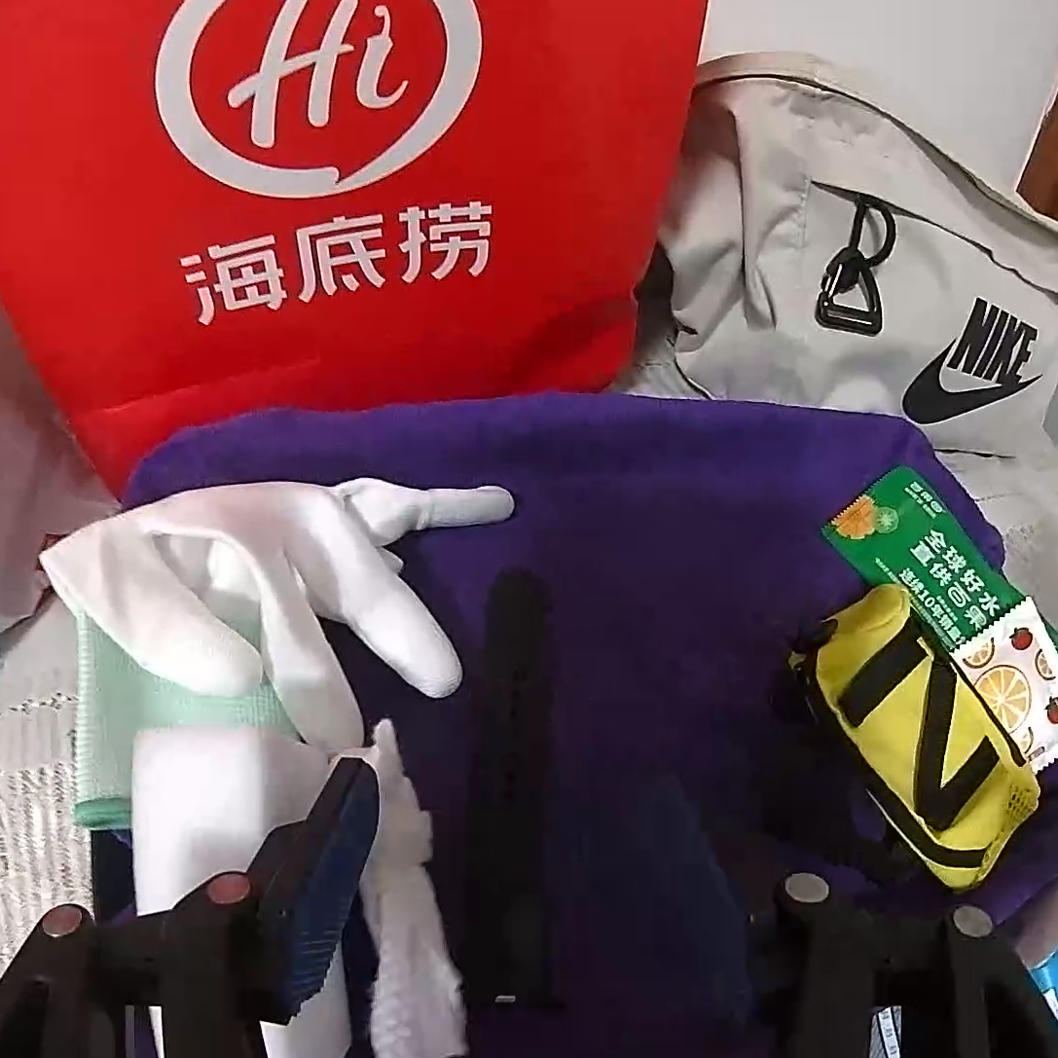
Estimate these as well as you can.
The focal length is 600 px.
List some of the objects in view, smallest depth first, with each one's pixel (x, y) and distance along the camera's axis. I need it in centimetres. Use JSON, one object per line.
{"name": "light green cloth", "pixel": [119, 699], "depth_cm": 12.5}
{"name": "white glove", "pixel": [217, 591], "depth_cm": 14.3}
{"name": "black strap", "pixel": [937, 802], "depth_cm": 14.7}
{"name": "yellow black pouch", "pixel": [946, 775], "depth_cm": 15.4}
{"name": "black strap", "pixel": [904, 652], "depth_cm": 17.5}

